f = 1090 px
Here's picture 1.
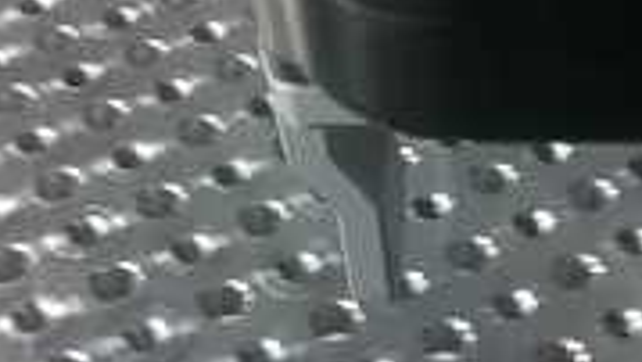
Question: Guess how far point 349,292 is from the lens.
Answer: Close to 198mm.

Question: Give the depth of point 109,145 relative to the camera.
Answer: I'd estimate 229mm.

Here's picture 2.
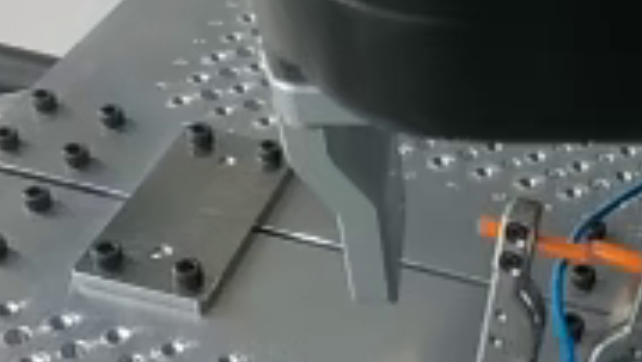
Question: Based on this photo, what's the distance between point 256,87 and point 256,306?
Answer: About 143mm.

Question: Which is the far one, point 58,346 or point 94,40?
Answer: Farther: point 94,40

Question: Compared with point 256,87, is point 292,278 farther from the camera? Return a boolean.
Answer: False

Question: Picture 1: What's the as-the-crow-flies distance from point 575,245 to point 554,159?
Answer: Roughly 23mm in a straight line.

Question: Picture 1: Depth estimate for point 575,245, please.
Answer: 200mm from the camera.

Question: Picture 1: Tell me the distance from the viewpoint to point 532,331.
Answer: The camera is 188mm from point 532,331.

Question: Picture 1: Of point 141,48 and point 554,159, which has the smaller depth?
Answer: It looks like point 554,159 is nearer.

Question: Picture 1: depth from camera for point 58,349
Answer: 195mm.

